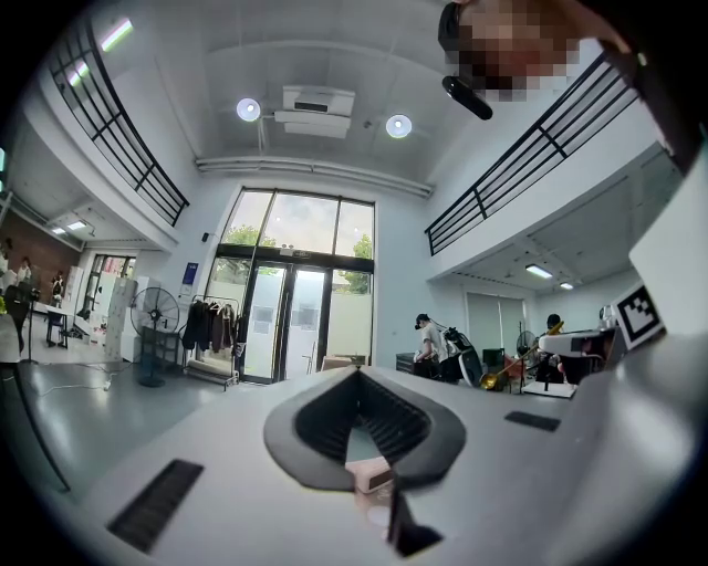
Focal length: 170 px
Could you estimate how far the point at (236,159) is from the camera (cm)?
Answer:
291.6 cm
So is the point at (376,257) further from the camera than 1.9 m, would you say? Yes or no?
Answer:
yes
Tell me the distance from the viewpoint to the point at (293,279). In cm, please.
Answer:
324.7 cm
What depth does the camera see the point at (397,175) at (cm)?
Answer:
393.7 cm
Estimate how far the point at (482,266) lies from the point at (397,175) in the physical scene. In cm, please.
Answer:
315.2 cm
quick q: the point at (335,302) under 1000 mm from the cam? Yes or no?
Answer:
no
